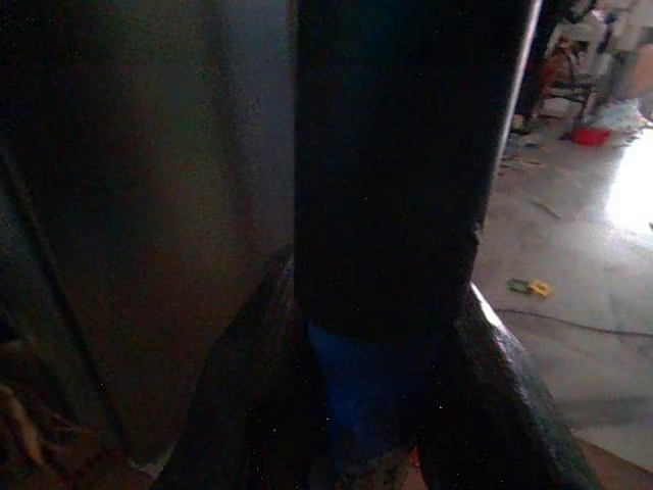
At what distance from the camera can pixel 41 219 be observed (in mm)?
520

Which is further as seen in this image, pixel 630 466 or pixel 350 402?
pixel 630 466

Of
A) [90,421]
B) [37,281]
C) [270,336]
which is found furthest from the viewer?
[90,421]

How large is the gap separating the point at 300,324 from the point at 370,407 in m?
0.02

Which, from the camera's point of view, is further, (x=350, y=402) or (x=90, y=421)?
(x=90, y=421)

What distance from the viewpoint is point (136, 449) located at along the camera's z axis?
0.78m

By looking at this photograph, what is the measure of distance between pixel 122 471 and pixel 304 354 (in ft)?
3.40

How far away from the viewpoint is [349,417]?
0.07 meters

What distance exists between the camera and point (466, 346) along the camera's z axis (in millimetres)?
62

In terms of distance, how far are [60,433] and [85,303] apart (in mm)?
433

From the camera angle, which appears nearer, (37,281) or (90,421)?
(37,281)

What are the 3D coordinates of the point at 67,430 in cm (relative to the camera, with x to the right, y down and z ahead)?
(-53.4, 39.2, 85.0)

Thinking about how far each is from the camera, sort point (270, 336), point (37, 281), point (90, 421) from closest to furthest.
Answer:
point (270, 336) < point (37, 281) < point (90, 421)

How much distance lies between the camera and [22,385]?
783mm

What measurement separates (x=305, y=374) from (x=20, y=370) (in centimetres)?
99.9

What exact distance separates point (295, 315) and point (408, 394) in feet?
0.07

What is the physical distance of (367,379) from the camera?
61 millimetres

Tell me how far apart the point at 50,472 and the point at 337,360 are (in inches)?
42.85

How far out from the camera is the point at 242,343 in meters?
0.06

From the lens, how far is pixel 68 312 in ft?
1.98

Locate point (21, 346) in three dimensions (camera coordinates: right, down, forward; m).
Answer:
(-0.613, 0.214, 0.829)

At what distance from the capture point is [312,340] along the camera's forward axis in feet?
0.20

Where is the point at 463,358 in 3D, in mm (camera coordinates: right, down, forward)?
(20, 18, 62)
